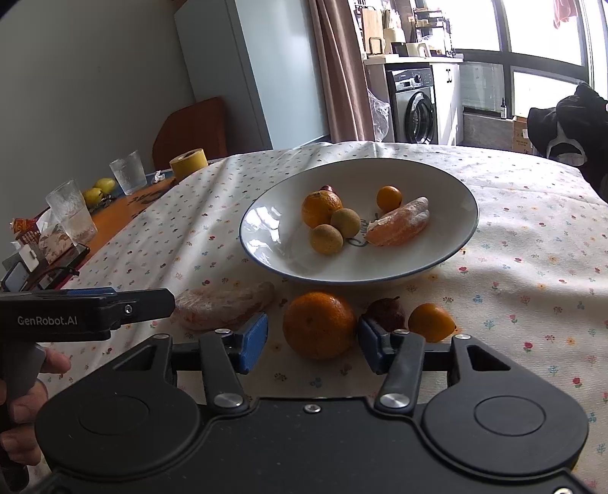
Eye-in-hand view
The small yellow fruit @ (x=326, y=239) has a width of 3 centimeters.
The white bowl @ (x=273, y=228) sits 27 centimeters from the camera.
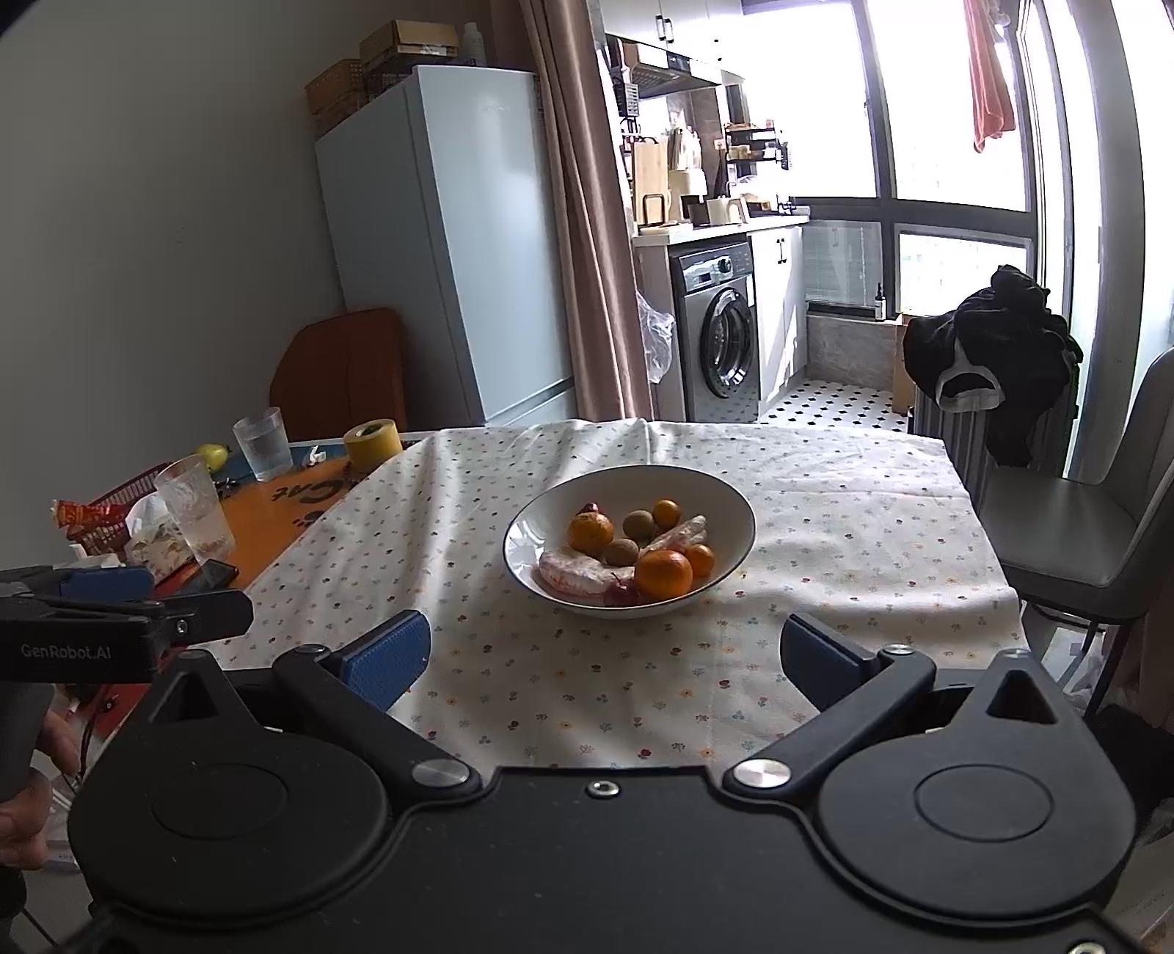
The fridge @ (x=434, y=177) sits 99 centimeters from the camera.
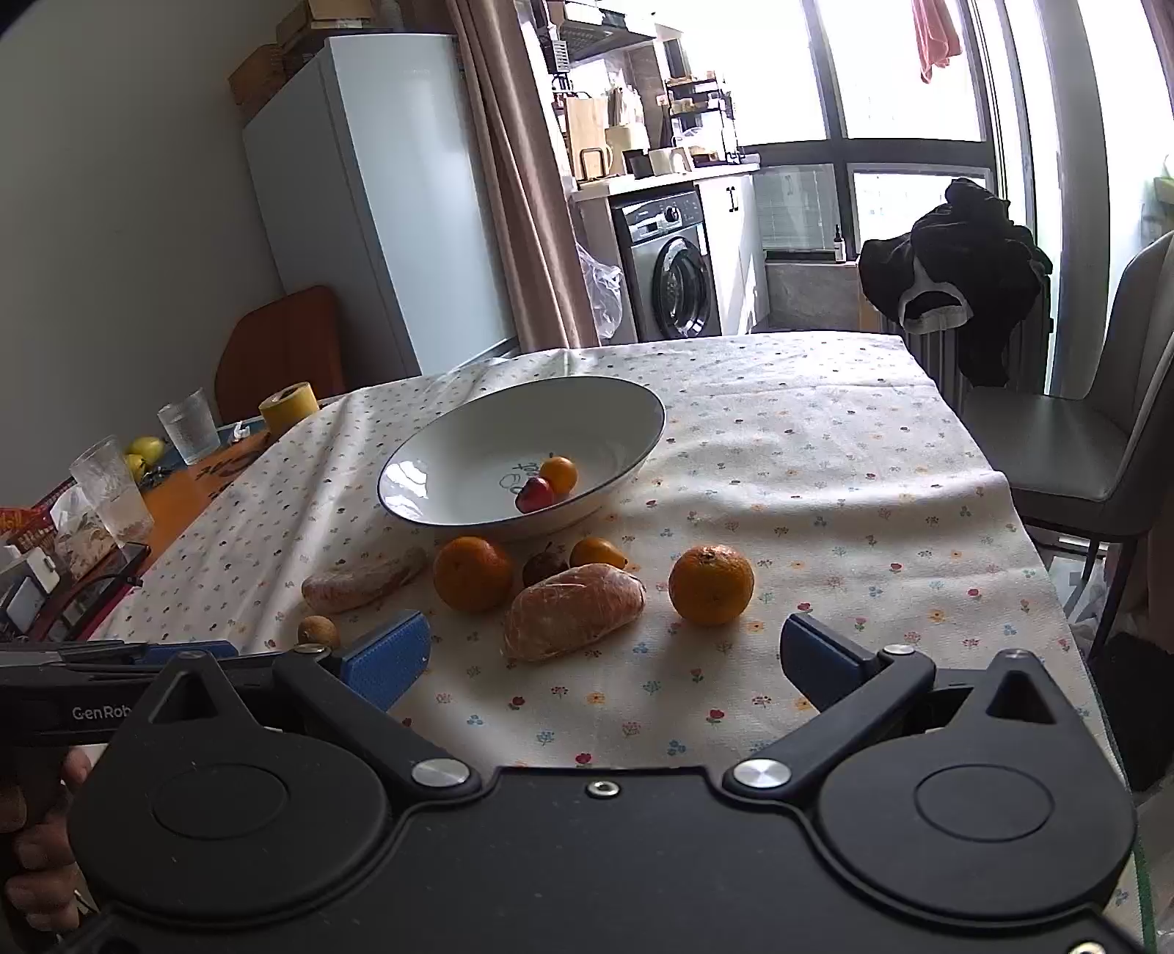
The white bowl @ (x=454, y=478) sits 41 centimeters from the camera.
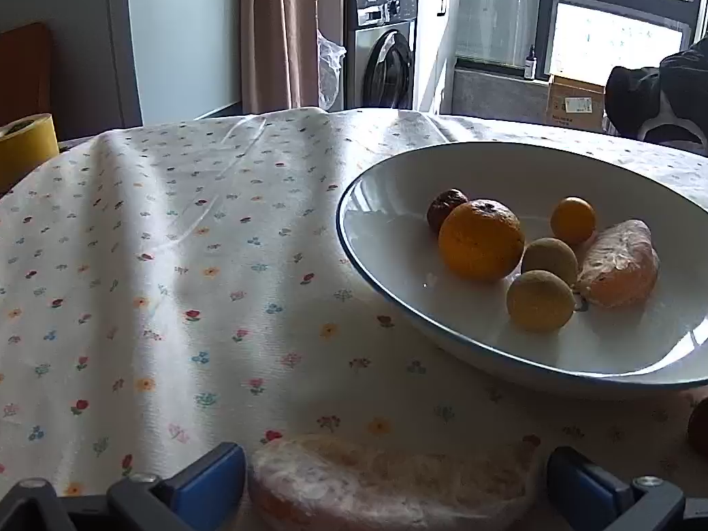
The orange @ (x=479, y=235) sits 21 centimeters from the camera.
